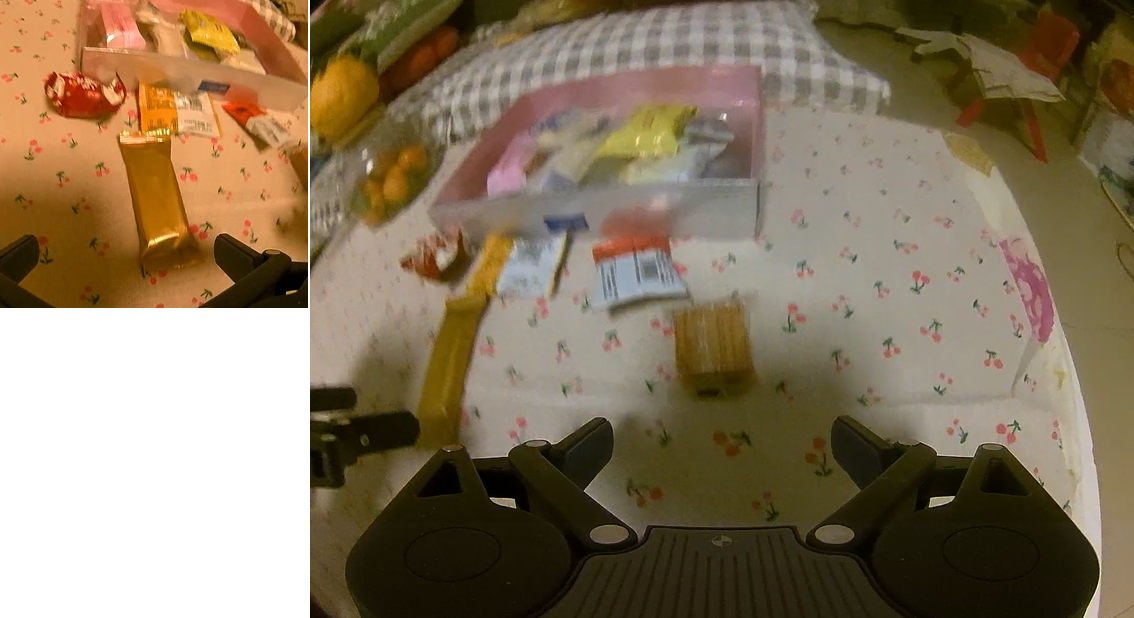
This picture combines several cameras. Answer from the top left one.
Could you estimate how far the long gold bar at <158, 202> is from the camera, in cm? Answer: 18.5
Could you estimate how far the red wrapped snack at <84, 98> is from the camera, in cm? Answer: 20.1
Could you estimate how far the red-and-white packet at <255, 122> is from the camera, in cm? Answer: 23.2
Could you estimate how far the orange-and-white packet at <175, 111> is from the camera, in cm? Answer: 22.5
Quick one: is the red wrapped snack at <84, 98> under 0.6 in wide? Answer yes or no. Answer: No.
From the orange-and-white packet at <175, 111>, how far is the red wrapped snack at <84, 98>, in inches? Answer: 3.1
